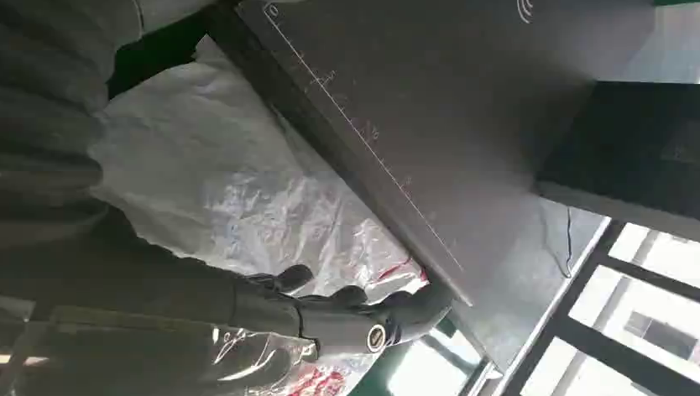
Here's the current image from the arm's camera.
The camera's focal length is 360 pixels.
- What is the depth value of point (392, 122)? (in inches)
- about 8.9 in
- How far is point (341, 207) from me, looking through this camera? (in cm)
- about 27.4 cm
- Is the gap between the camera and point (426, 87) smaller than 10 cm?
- no
